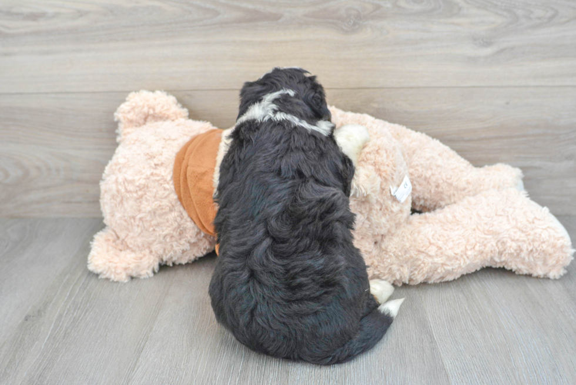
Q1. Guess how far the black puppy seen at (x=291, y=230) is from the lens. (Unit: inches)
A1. 25.1 inches.

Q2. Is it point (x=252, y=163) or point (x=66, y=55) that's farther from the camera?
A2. Point (x=66, y=55).

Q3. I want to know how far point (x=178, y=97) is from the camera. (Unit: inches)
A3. 36.0 inches.

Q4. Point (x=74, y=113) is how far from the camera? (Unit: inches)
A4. 36.8 inches.

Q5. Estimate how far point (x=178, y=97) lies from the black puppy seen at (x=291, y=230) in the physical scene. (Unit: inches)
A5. 15.0 inches.

